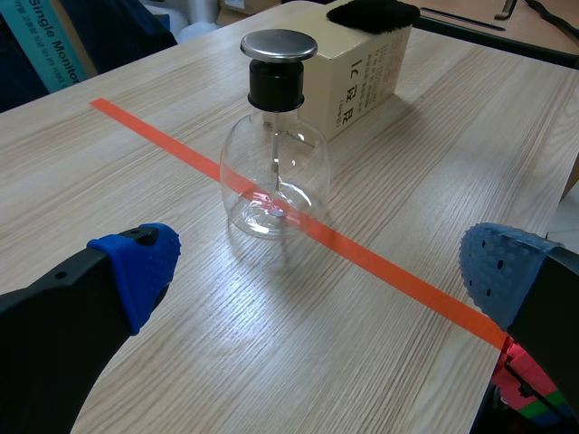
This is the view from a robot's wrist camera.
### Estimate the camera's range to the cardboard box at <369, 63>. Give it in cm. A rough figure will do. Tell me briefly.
39 centimetres.

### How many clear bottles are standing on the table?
There is one clear bottle on the table.

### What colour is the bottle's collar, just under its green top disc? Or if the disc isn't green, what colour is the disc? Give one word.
Silver

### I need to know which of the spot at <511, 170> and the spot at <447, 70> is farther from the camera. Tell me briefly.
The spot at <447, 70> is the more distant one.

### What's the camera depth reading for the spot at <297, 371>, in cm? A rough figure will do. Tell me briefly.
The spot at <297, 371> sits about 24 centimetres away.

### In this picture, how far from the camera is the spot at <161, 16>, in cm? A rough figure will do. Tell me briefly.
213 centimetres.

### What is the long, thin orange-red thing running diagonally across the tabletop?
It looks like a strip of colored tape stuck to the table.

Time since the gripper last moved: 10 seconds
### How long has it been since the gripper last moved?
10 seconds

